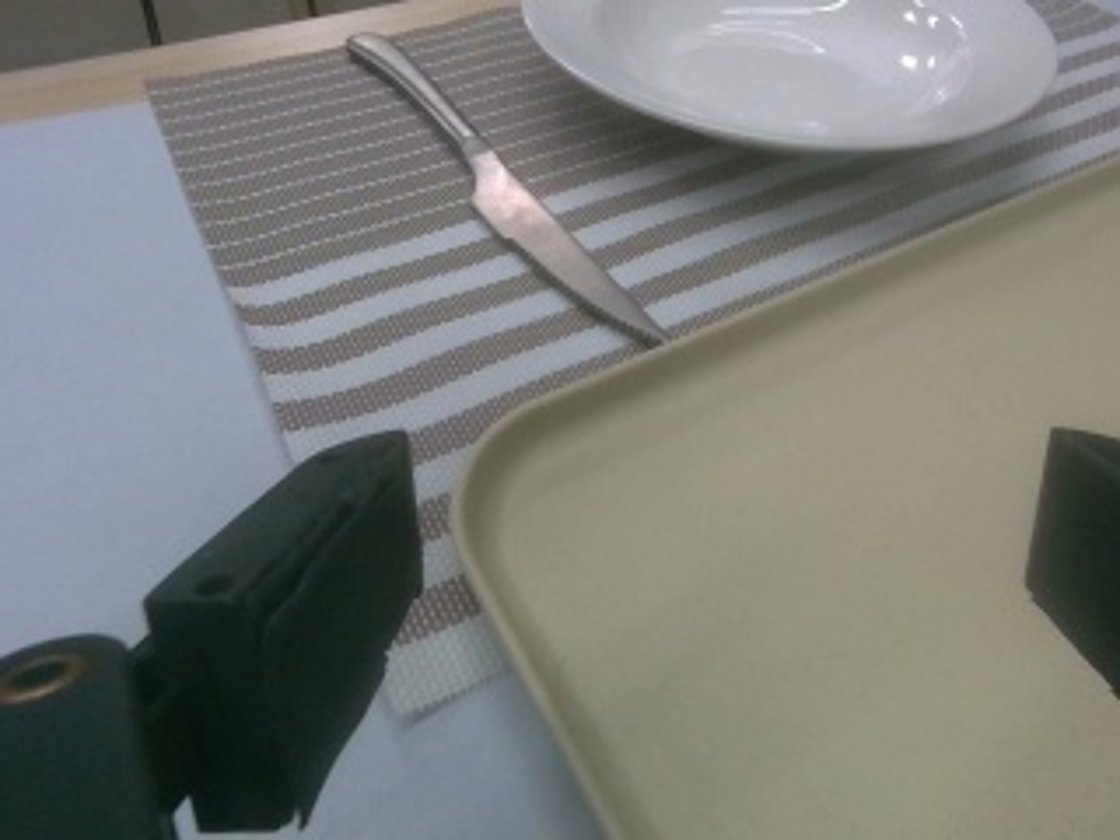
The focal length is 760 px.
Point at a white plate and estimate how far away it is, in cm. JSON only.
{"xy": [789, 75], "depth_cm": 32.8}
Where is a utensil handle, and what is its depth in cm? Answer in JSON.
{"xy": [369, 47], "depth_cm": 33.2}
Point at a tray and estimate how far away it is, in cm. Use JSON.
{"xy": [740, 519], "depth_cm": 18.8}
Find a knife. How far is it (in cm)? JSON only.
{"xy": [509, 208], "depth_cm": 26.3}
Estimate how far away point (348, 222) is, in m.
0.257
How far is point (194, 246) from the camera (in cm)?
24.5
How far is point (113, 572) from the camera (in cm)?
17.1
